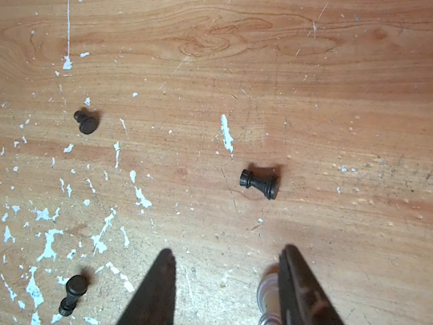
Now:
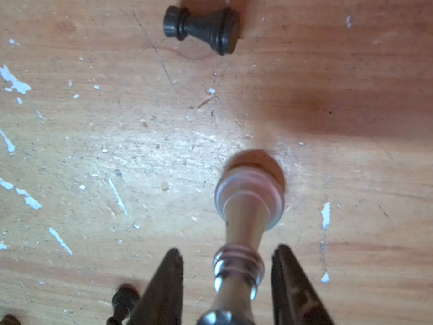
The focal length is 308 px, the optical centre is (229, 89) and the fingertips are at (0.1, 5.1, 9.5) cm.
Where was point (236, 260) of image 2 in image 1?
[273, 322]
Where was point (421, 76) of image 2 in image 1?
[381, 226]
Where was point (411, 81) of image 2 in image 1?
[375, 228]
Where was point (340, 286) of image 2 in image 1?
out of view
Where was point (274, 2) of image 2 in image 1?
[298, 174]
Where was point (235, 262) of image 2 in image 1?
[273, 323]
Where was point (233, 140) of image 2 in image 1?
[271, 255]
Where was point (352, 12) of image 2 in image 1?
[339, 185]
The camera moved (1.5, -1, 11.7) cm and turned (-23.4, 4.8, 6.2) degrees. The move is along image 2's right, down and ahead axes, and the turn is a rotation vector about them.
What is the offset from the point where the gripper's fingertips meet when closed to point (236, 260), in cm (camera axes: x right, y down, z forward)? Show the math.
Same point in image 1: (273, 322)
Lens distortion: small, but non-square pixels can throw off triangulation
Depth by eye ≈ 10.2 cm
Right of the camera ≈ 0.2 cm
Down from the camera ≈ 5.3 cm
Offset = (right, down, depth) − fingertips = (0.2, 5.3, 10.2) − (0.1, 5.1, 9.5) = (0.1, 0.2, 0.7) cm
Is that point where the fingertips would close? maybe
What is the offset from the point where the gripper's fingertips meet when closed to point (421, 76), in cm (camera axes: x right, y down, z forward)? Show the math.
Same point in image 1: (381, 226)
Lens distortion: small
With the camera's turn undone = (381, 226) rotated by (23.4, -4.8, -6.2) degrees = (346, 76)
Shift in x = 346 − 421 = -75 px
Pixels from centre = 346 − 229 = 117 px
Depth = (focal length × move right − pixels from centre × move ahead) ÷ shift = (308 × 1.5 − 117 × 11.7) ÷ (-75) = (462 − 1368.9) ÷ (-75) = -906.9 ÷ (-75) = 12.1 cm
Right of the camera = (x − centre x) × depth ÷ focal length = (421 − 229) × 12.1 ÷ 308 = 7.5 cm
Down from the camera = (y − centre y) × depth ÷ focal length = (76 − 89) × 12.1 ÷ 308 = -0.5 cm
Offset = (right, down, depth) − fingertips = (7.5, -0.5, 12.1) − (0.1, 5.1, 9.5) = (7.4, -5.6, 2.6) cm
Is that point where the fingertips would close? no
